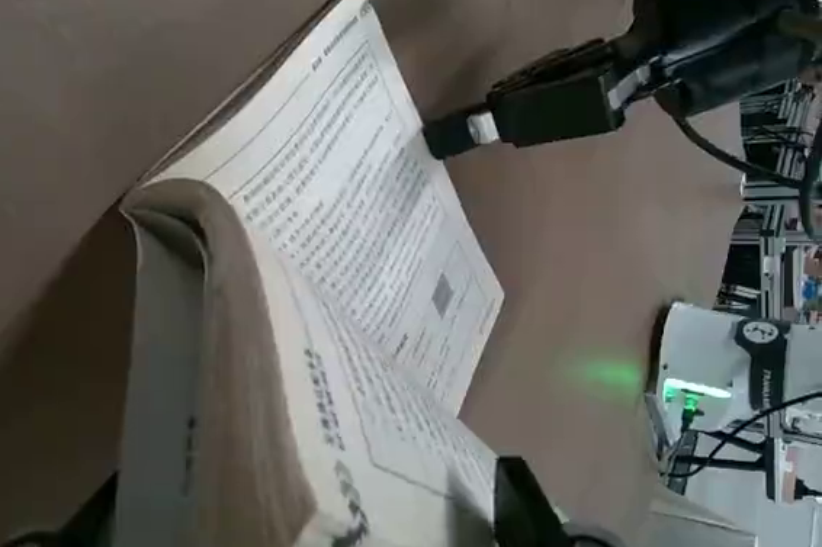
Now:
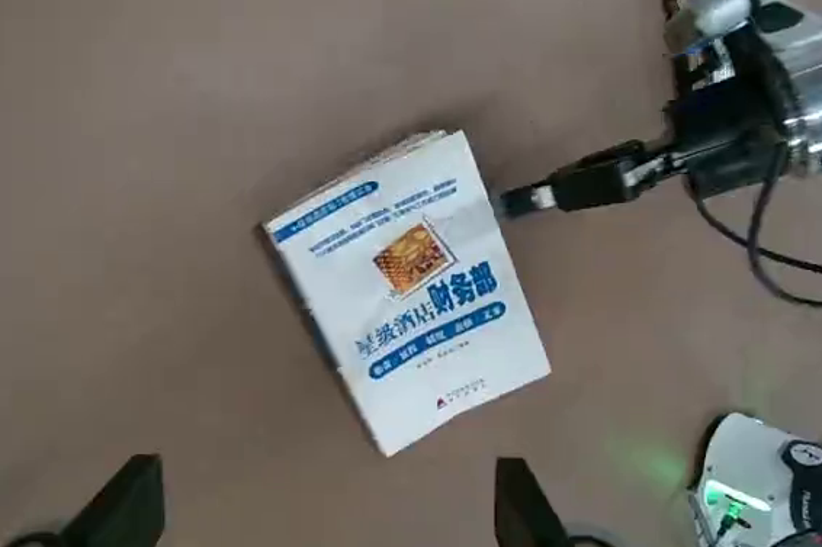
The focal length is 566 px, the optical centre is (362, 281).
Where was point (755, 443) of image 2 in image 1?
[706, 330]
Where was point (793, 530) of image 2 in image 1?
[752, 412]
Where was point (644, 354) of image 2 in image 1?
[613, 261]
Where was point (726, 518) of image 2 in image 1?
[686, 413]
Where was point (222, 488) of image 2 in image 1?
out of view
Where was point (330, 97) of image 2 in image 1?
out of view
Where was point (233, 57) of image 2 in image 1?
out of view
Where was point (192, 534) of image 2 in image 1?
out of view
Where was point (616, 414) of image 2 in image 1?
[597, 337]
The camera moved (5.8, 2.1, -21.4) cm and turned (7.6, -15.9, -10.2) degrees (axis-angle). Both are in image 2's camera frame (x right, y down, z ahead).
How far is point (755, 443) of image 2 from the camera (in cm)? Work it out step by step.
In image 1: (706, 330)
Lens distortion: small
Without the rotation = (706, 330) rotated by (-7.6, 15.9, 10.2) degrees = (962, 526)
Shift in x = 962 − 755 = 207 px
Pixels from centre = 962 − 362 = 600 px
Depth = (focal length × move right − pixels from centre × move ahead) / shift = (566 × 5.8 − 600 × (-21.4)) / 207 = (3282.8 − (-12840)) / 207 = 16122.8 / 207 = 77.9 cm
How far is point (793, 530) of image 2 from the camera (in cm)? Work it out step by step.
In image 1: (752, 412)
Lens distortion: small
Without the rotation = (752, 412) rotated by (-7.6, 15.9, 10.2) degrees = (1031, 657)
Shift in x = 1031 − 793 = 238 px
Pixels from centre = 1031 − 362 = 669 px
Depth = (focal length × move right − pixels from centre × move ahead) / shift = (566 × 5.8 − 669 × (-21.4)) / 238 = (3282.8 − (-14316.6)) / 238 = 17599.4 / 238 = 73.9 cm
